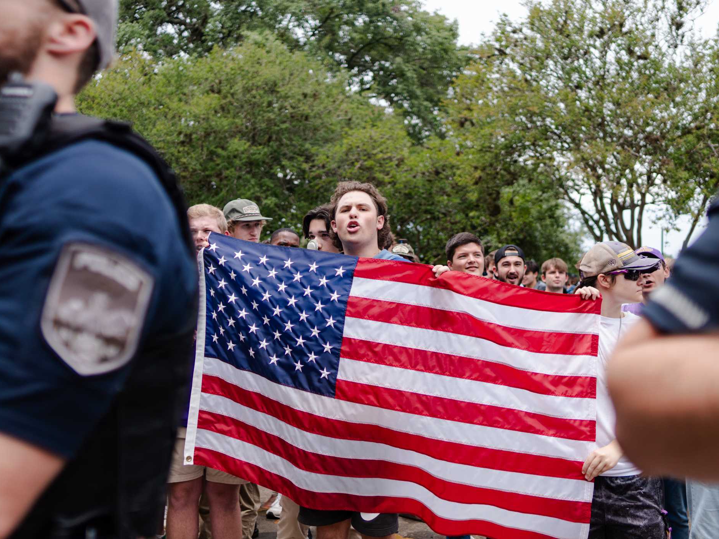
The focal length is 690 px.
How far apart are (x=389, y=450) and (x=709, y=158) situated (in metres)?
15.6

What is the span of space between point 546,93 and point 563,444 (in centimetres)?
1637

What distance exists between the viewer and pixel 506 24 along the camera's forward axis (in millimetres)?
19518

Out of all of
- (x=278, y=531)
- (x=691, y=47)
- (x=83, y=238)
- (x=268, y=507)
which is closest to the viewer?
(x=83, y=238)

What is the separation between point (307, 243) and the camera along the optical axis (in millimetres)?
7202

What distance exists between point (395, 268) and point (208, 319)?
50.1 inches

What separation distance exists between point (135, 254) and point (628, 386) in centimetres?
64

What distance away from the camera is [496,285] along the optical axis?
4123 mm

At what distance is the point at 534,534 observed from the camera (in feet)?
12.3

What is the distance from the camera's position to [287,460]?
13.7ft

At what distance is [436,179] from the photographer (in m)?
20.7

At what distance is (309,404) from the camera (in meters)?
4.14

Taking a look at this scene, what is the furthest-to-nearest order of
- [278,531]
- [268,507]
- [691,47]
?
[691,47] → [268,507] → [278,531]

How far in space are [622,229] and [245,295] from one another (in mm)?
16888

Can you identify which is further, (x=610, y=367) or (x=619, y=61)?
(x=619, y=61)

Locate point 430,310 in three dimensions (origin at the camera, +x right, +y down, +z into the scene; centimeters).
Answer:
(43, 25, 416)

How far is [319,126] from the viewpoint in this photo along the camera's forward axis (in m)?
21.4

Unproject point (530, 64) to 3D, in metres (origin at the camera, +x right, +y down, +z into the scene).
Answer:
(4.71, -5.65, 18.93)

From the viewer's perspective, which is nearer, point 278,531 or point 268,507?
point 278,531

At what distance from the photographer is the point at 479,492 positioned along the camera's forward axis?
12.7ft

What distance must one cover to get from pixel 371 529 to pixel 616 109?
1582 centimetres

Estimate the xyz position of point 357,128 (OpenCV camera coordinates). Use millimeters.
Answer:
(-70, -4442, 21742)

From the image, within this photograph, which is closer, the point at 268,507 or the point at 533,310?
the point at 533,310
